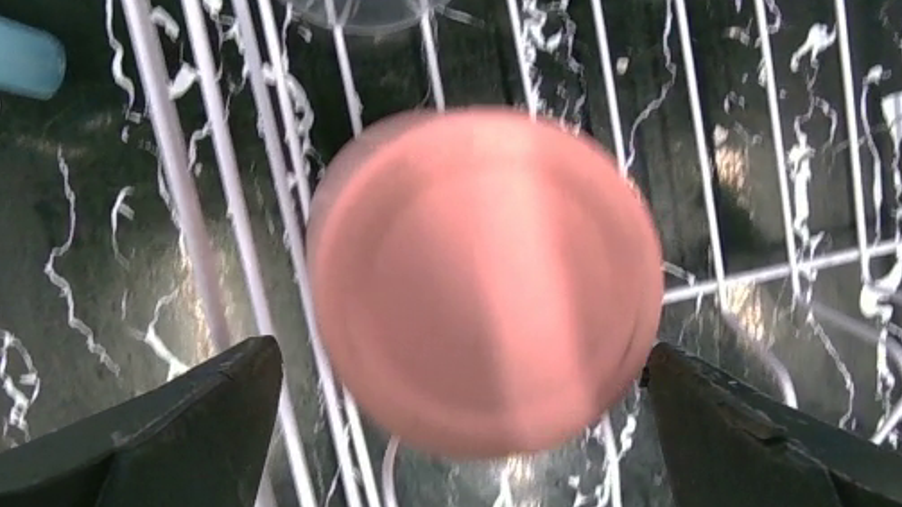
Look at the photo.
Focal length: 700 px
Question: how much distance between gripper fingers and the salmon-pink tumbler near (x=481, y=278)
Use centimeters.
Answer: roughly 3.9 centimeters

